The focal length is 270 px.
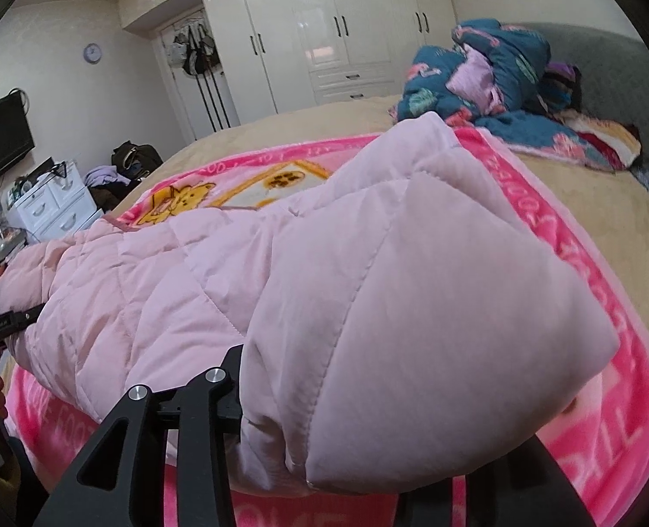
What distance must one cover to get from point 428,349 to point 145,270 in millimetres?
231

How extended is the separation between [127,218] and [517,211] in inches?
34.16

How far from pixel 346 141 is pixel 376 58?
2081 millimetres

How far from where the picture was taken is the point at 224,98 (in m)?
2.63

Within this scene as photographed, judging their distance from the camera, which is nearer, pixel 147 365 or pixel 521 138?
pixel 147 365

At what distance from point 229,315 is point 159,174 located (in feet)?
3.93

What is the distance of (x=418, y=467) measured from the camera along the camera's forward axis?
0.04 m

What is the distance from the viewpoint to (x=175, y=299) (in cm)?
15.5

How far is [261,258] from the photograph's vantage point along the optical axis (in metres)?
0.17

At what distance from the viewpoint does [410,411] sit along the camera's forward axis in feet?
0.14

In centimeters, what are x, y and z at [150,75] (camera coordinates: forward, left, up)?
(204.6, 205.8, 225.7)

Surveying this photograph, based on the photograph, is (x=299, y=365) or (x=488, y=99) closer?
(x=299, y=365)

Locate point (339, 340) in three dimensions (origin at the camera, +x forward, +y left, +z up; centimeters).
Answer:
(5.5, -0.3, -1.7)

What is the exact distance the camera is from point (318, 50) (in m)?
1.88

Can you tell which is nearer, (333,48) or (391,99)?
(391,99)

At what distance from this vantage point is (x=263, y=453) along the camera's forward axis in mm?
58

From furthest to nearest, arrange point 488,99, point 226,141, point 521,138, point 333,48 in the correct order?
point 333,48
point 226,141
point 488,99
point 521,138

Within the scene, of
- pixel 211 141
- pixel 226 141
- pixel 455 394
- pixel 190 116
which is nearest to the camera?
pixel 455 394

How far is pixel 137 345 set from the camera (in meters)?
0.14

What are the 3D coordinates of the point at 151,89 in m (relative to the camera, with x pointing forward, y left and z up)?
(2.130, 2.025, 2.064)

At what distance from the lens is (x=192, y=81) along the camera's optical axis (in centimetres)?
241.8

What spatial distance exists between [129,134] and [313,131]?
2.28 metres

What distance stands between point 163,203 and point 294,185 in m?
0.39
